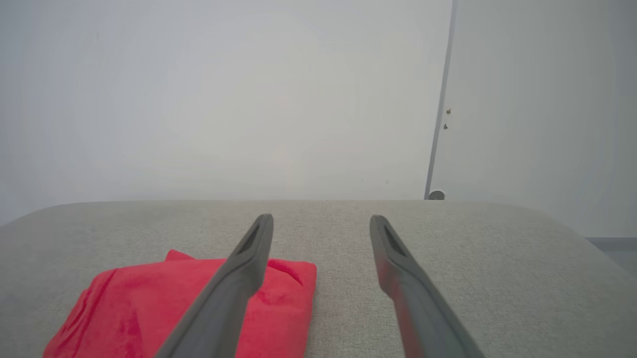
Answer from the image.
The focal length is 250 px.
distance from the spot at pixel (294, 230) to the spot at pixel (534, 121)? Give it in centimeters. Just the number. 57.4
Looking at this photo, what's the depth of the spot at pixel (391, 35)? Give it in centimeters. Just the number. 49.1
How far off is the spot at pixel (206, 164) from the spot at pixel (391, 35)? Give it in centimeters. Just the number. 52.5
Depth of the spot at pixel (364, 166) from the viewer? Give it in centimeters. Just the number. 61.7
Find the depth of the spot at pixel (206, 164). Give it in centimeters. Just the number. 63.5
